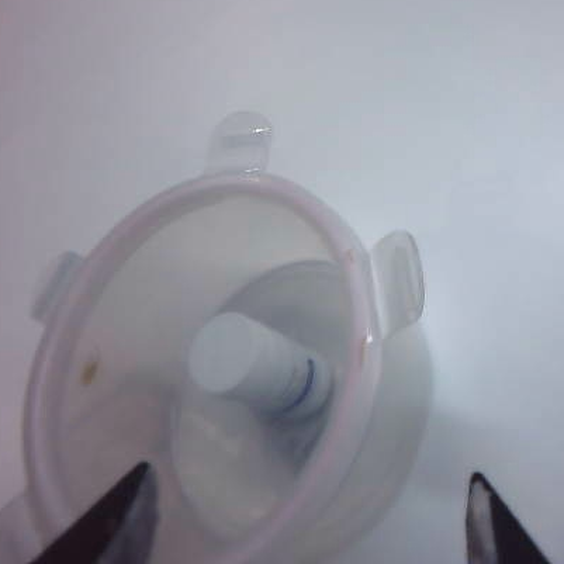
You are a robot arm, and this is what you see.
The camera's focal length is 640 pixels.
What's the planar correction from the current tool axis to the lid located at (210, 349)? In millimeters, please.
Move 59 millimeters to the left and 99 millimeters down.
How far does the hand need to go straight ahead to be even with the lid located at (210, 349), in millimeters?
133 millimeters or so.
